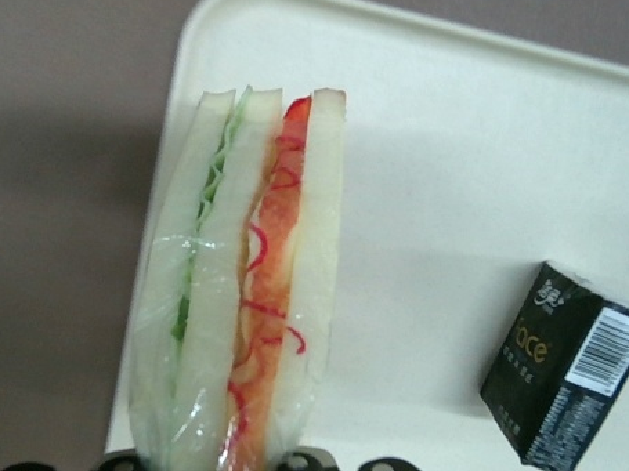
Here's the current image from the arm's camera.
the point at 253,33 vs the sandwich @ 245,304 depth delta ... 9.4 cm
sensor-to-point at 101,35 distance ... 22.8 cm
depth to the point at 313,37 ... 22.9 cm
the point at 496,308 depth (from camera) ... 26.1 cm
